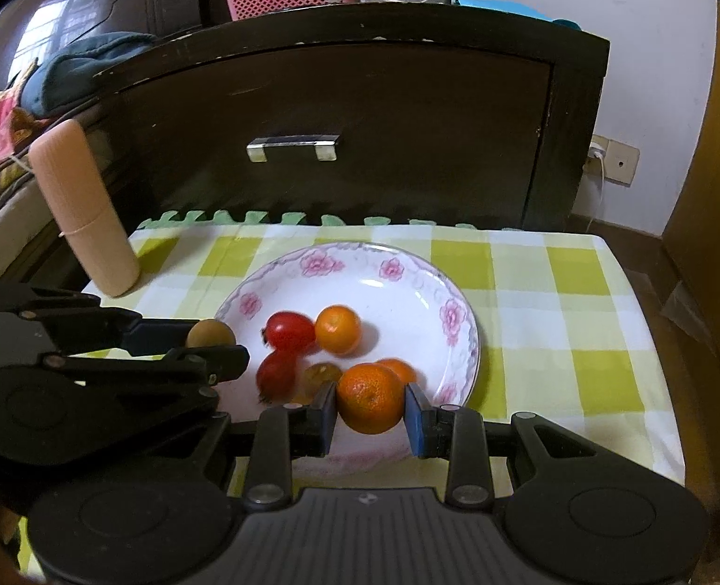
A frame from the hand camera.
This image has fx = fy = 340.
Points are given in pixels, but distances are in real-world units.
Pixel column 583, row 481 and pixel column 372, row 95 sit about 0.304m from each other.
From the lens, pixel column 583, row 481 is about 0.051m away.
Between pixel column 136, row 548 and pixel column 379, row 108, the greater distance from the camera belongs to pixel column 379, row 108.
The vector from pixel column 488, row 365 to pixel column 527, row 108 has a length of 0.214m.
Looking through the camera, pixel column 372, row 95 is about 0.270m away.
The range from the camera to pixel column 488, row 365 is 0.232m.
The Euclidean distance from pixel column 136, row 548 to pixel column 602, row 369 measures 0.281m.
